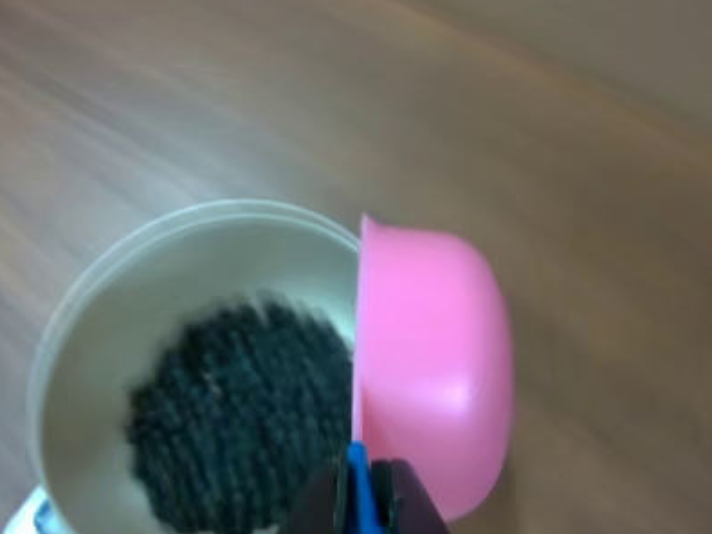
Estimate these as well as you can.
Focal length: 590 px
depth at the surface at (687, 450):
31.6 cm
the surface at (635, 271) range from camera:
36.6 cm
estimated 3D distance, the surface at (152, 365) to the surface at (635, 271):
29.4 cm
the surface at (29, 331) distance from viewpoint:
38.3 cm
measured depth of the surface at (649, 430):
32.3 cm
